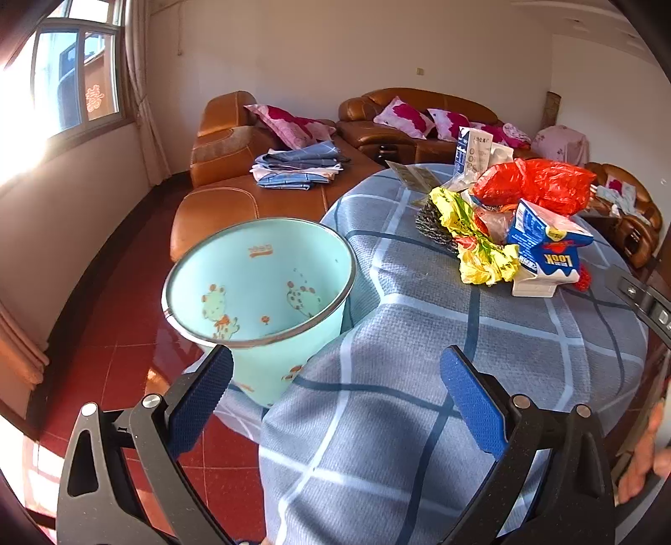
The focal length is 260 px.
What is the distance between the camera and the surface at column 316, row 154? 106.9cm.
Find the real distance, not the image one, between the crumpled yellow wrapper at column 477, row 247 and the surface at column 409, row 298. 8.2cm.
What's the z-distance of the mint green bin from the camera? 41.0cm.
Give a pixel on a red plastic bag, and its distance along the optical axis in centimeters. column 536, row 182, 21.0cm
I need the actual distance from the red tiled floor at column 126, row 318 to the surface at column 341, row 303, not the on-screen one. 125.7cm.
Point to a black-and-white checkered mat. I can't see the black-and-white checkered mat here.
